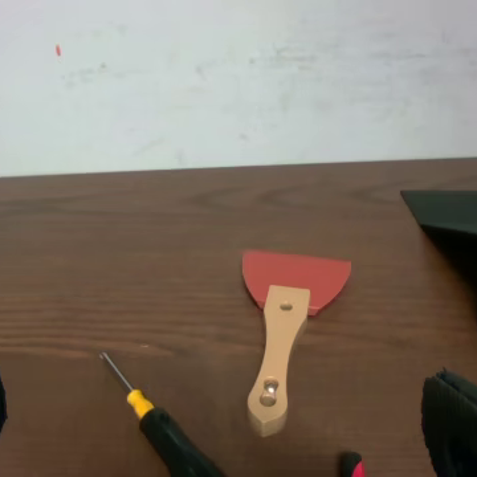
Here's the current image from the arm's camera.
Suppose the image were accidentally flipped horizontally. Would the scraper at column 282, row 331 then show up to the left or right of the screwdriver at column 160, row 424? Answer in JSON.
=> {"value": "left"}
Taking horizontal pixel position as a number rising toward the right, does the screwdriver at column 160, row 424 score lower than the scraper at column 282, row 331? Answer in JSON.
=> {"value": "yes"}
